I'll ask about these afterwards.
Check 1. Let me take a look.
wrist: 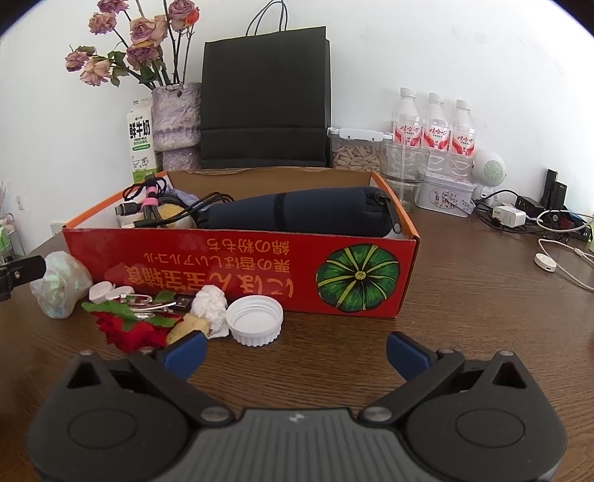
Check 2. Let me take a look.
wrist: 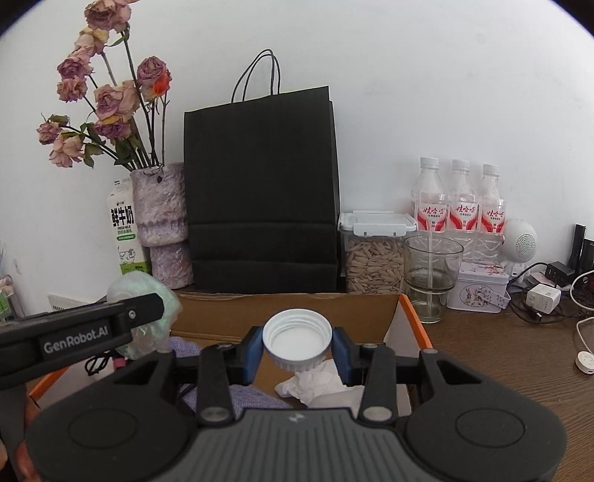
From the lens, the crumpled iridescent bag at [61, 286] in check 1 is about 0.181 meters away.
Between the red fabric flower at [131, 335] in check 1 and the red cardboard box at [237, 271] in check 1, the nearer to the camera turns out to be the red fabric flower.
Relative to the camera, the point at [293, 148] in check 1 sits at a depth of 0.478 meters.
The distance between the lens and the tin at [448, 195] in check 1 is 0.432 meters.
